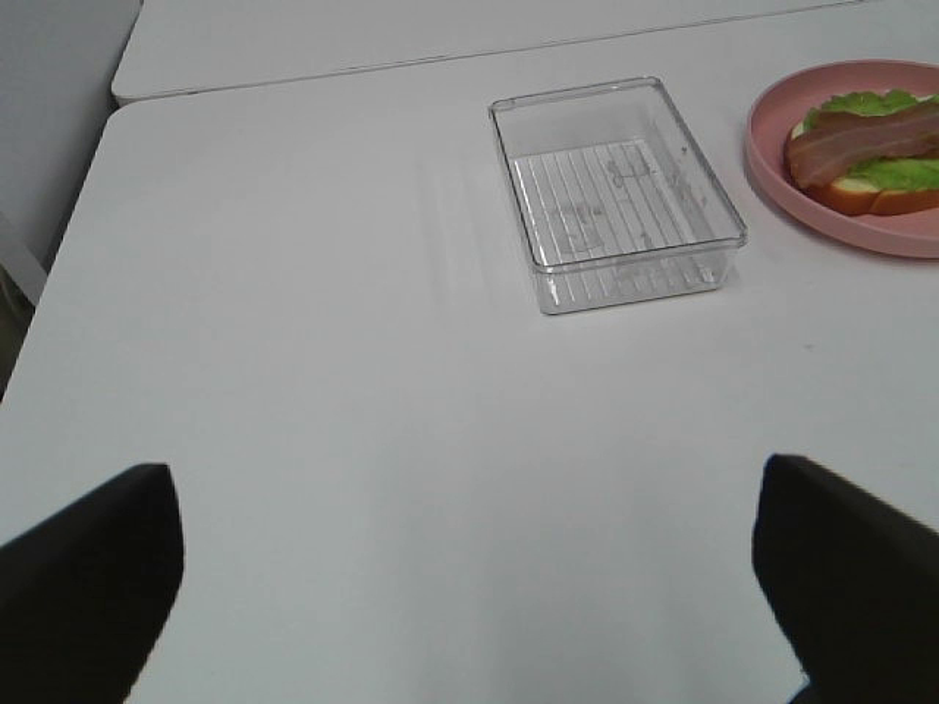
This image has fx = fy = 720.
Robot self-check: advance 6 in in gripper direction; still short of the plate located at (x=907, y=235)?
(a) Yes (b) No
a
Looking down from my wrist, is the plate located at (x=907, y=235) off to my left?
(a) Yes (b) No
b
